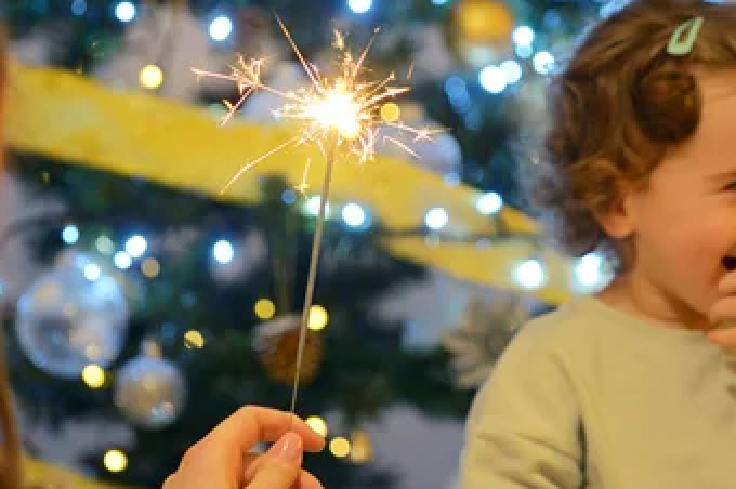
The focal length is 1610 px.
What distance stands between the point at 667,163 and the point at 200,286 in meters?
0.91

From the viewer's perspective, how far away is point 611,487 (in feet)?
4.71

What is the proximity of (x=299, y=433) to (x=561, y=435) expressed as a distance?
1.38ft

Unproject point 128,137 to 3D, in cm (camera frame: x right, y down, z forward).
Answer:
(-32, -14, 213)

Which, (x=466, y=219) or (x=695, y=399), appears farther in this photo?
(x=466, y=219)

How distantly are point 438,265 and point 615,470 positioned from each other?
74 centimetres

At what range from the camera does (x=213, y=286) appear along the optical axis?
2272mm

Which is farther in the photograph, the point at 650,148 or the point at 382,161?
the point at 382,161

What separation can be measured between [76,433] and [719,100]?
1667 mm

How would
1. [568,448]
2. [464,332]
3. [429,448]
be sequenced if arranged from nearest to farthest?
[568,448]
[464,332]
[429,448]

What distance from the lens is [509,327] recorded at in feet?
6.84

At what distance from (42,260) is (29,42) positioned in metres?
0.35

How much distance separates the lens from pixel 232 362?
2121 mm

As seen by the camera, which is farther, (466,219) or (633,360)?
(466,219)

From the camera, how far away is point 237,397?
215 centimetres

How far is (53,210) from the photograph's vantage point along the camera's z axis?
273 centimetres

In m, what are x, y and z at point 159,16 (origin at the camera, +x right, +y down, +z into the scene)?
(-0.32, -0.35, 2.45)

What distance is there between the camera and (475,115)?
219cm

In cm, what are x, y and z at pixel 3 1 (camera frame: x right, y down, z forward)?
(-50, -33, 219)

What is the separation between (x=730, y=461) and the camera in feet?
4.75

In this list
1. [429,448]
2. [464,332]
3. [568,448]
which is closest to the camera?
[568,448]

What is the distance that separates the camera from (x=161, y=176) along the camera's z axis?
2117 mm

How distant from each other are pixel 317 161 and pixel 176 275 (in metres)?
0.25
